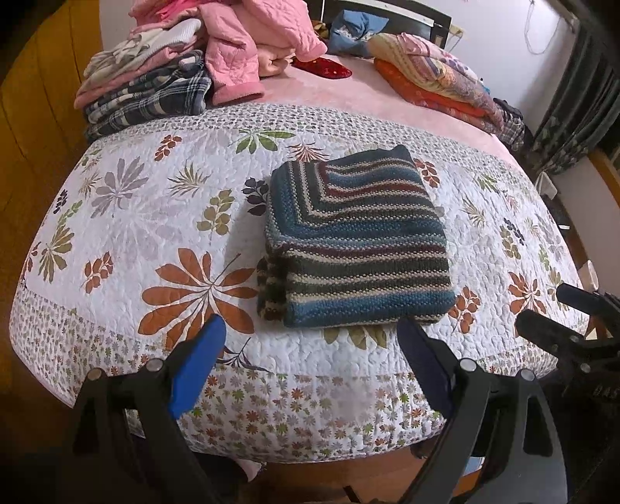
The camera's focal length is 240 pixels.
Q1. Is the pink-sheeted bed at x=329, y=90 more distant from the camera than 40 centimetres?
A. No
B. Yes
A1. B

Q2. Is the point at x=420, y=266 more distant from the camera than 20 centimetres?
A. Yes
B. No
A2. A

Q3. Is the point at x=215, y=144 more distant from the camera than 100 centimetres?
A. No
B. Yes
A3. A

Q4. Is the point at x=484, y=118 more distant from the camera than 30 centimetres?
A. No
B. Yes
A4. B

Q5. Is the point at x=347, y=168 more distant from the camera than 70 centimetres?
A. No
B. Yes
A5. A

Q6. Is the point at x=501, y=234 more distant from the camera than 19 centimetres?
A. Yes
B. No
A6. A

